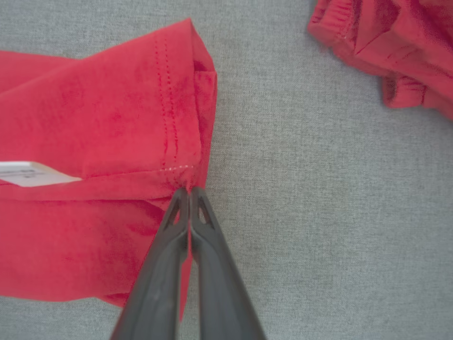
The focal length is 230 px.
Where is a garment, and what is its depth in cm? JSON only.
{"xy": [84, 117], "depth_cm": 11.5}
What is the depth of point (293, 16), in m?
0.15
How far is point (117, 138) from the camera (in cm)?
11.5
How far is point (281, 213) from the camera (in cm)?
14.2
